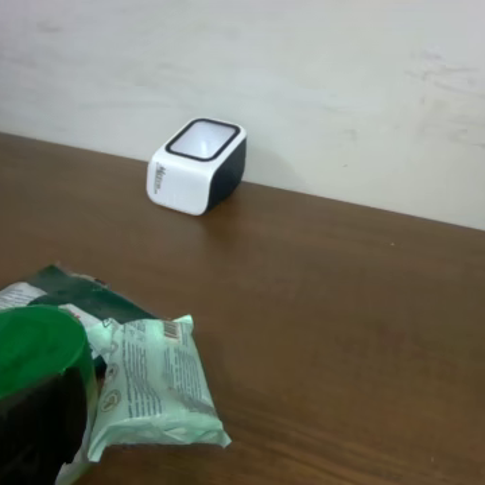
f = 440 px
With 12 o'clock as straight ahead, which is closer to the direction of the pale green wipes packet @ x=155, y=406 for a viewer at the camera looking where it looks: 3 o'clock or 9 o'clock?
9 o'clock

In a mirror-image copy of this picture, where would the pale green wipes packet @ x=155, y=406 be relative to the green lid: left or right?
left

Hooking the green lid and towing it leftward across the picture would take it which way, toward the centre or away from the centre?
away from the centre

